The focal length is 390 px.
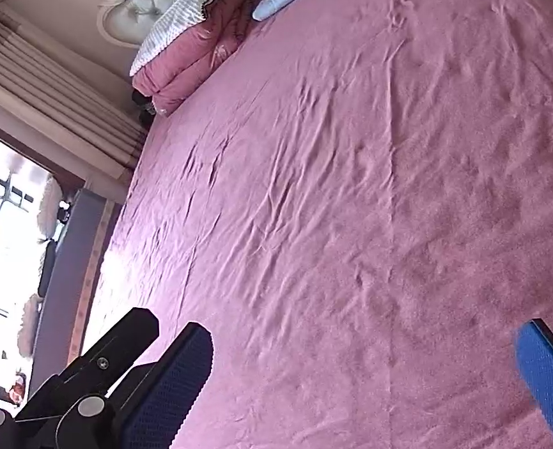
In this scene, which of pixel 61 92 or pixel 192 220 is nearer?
pixel 192 220

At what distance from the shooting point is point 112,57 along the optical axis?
2.432 meters

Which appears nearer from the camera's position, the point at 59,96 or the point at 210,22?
the point at 210,22

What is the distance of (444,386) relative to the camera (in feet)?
1.296

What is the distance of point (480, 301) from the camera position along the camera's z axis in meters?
0.406

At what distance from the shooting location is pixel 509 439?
30.6 cm

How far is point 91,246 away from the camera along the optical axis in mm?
2283

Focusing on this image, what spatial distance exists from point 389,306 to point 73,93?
2540 mm

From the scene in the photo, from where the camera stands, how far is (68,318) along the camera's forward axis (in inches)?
79.64

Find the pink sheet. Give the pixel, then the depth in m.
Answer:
(398,202), 0.575 m

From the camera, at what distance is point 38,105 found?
6.808 feet

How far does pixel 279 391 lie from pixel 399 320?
245mm

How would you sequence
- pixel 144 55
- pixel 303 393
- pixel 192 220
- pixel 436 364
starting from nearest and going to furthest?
pixel 436 364 → pixel 303 393 → pixel 192 220 → pixel 144 55

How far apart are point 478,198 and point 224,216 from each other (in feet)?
2.141

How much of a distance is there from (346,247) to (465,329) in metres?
0.254

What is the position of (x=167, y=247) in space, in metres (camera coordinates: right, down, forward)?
(-0.351, 0.072, 1.217)

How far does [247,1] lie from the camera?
181.3 cm

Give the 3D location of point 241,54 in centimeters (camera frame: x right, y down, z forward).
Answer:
(-17.4, -72.4, 158.3)
